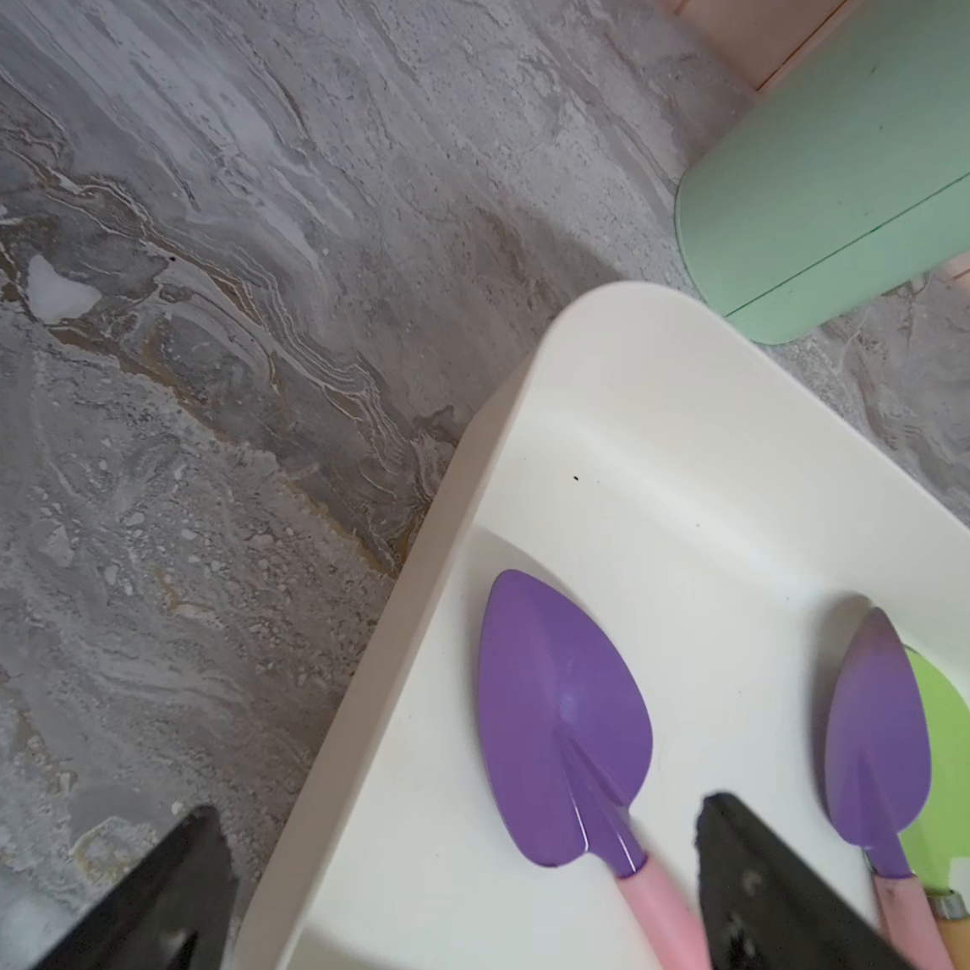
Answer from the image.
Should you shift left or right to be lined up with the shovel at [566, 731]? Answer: Right.
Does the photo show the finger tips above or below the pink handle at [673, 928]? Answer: Above.
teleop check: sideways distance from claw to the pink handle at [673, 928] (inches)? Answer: Right by 3 in.
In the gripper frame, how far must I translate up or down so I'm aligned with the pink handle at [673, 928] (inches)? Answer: Down by 5 in.
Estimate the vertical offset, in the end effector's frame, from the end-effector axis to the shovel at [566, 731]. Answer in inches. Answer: Down by 3 in.
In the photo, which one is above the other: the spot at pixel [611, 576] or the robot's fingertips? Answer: The spot at pixel [611, 576].
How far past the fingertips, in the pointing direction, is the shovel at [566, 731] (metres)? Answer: 0.08 m.
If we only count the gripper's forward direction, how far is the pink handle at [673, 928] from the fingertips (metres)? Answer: 0.05 m.
